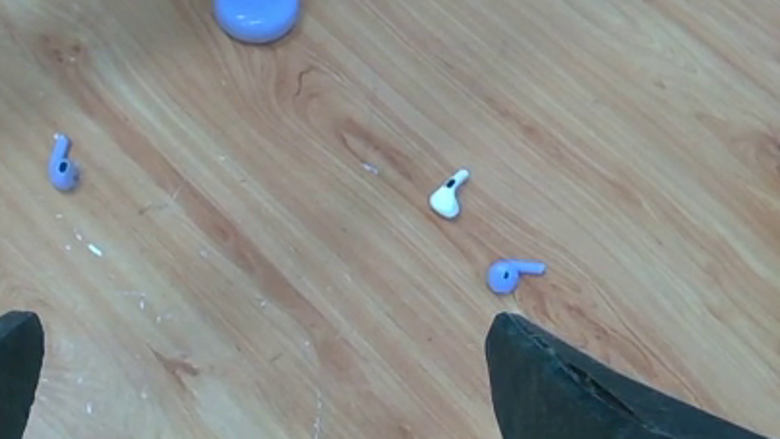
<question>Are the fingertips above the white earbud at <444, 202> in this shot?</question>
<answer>No.</answer>
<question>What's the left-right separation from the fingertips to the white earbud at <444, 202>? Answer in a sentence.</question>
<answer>That's 0.086 meters to the right.</answer>
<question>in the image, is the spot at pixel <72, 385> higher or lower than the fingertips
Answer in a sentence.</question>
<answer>In the image, the spot at pixel <72, 385> appears lower than the fingertips.</answer>
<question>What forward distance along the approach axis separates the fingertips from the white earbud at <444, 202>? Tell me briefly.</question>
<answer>0.191 meters ahead.</answer>
